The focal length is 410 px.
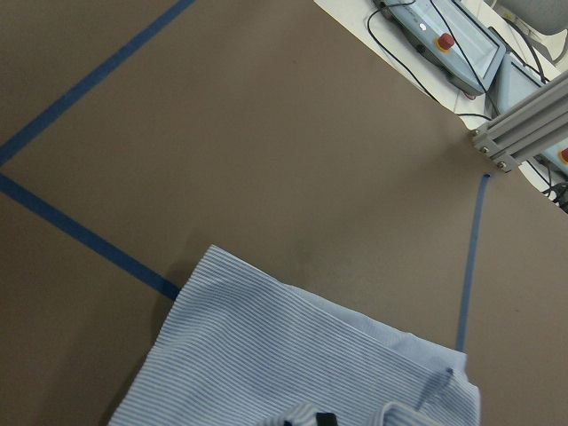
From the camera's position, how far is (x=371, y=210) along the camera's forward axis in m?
0.411

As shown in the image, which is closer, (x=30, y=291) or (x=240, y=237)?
(x=30, y=291)

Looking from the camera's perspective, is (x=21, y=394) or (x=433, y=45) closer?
(x=21, y=394)

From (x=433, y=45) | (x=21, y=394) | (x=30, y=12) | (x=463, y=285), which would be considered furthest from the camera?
(x=433, y=45)

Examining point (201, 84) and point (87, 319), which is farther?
point (201, 84)

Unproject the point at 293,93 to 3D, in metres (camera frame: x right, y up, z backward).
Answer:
(0.009, 0.126, -0.428)

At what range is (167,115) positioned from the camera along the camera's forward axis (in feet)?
1.133

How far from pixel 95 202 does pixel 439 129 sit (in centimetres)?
41.6

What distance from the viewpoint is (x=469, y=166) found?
522 millimetres

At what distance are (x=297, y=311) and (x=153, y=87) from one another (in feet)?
0.729

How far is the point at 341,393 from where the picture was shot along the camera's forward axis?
1.001 ft

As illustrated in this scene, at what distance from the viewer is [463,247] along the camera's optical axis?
455 millimetres

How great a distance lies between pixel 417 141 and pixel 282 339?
0.308 m

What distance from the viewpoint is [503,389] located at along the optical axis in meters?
0.396

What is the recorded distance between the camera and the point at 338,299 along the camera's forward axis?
351mm

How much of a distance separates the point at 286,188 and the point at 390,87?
0.235 m

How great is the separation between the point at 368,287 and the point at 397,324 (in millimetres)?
41

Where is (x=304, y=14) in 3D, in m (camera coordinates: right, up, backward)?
(0.024, 0.239, -0.491)

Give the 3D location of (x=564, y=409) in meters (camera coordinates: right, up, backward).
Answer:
(0.289, -0.201, -0.424)

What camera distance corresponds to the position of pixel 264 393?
27.8 cm

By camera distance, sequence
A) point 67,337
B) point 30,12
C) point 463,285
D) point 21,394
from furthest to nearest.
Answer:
point 463,285 > point 30,12 > point 67,337 > point 21,394

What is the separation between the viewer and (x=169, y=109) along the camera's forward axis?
0.349m

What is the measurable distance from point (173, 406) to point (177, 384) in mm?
13
